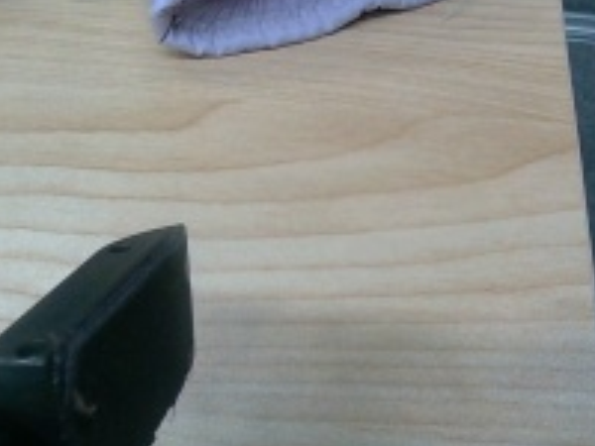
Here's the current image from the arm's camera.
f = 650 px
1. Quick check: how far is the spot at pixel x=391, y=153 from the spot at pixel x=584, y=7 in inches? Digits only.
49.3
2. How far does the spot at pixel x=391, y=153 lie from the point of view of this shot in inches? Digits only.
6.2
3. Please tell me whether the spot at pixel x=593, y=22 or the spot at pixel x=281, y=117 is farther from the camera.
spot at pixel x=593, y=22
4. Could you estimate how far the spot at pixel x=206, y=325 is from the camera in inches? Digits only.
5.2
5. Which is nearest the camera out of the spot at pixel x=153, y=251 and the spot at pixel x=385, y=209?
spot at pixel x=153, y=251
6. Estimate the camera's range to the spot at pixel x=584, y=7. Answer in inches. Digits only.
47.7
